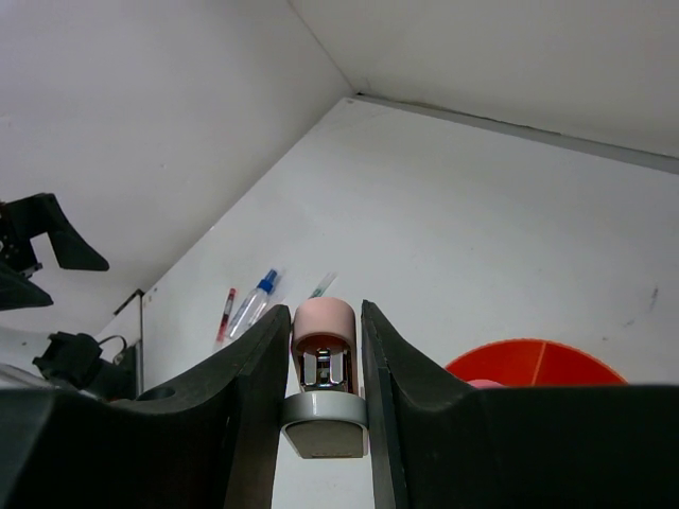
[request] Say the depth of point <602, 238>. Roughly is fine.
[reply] 393 mm.
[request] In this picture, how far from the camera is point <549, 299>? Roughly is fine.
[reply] 388 mm.
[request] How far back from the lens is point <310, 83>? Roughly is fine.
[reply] 1009 mm.
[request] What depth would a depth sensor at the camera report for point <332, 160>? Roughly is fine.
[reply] 839 mm.
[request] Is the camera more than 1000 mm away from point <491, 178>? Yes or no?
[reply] No.
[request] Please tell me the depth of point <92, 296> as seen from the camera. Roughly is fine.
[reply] 1011 mm.
